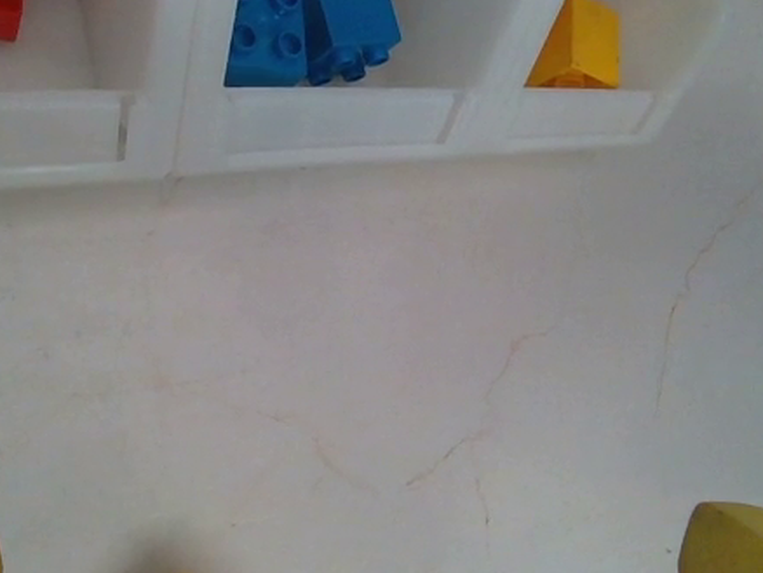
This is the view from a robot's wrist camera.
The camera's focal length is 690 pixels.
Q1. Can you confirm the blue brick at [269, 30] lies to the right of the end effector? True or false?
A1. false

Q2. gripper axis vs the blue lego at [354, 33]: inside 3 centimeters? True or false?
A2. false

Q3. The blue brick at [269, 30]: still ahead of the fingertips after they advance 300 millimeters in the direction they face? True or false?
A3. false

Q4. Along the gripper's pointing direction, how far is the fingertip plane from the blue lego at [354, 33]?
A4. I'd say 18.5 centimeters.

